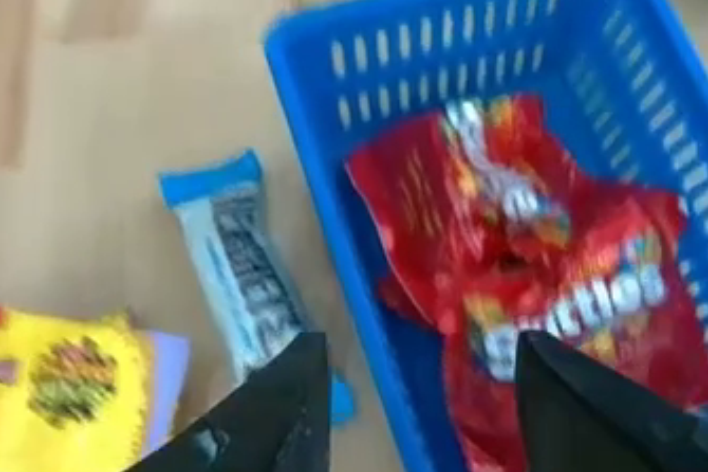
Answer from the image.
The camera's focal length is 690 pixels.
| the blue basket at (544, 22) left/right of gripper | right |
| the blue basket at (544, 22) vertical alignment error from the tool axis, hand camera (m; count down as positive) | -0.05 |
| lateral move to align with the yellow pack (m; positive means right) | -0.10 |
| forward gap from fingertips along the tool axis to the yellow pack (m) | 0.06 |
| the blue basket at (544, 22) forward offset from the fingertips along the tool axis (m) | 0.14 |
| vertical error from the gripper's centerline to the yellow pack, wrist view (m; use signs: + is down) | +0.05 |
